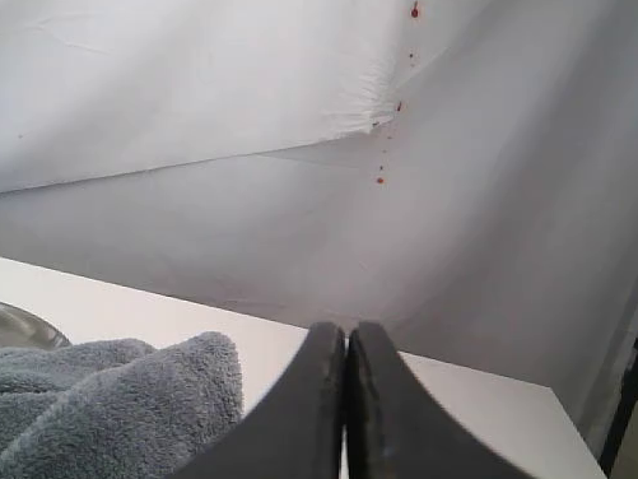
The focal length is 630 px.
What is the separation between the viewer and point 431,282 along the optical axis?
0.970 meters

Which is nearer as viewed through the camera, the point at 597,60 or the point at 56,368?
the point at 56,368

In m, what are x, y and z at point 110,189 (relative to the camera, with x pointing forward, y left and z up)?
(0.938, 0.308, 0.075)

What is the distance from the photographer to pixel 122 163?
0.925 meters

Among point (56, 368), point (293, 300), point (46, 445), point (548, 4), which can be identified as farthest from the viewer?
point (293, 300)

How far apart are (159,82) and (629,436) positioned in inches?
75.38

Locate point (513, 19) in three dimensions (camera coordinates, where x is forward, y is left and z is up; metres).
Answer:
(0.862, -0.270, 0.305)

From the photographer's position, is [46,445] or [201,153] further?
[201,153]

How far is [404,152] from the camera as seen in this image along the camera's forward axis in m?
0.916

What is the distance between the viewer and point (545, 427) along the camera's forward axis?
63.0 cm

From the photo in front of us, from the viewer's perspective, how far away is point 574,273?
0.961 metres

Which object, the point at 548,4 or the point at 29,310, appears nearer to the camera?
the point at 29,310

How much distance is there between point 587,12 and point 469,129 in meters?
0.222

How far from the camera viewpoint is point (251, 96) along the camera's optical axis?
894 mm

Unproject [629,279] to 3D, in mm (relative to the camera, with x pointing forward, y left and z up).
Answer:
(963, -479, -62)

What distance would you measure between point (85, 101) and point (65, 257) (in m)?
0.242

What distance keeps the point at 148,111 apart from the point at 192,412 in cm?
64.8

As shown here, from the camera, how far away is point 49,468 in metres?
0.296

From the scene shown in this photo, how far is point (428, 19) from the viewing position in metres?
0.864

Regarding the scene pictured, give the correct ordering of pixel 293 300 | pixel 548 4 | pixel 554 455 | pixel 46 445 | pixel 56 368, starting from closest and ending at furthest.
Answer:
pixel 46 445
pixel 56 368
pixel 554 455
pixel 548 4
pixel 293 300

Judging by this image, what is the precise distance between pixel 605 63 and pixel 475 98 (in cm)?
18.6

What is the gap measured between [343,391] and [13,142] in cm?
94.5

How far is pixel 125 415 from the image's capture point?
319 mm
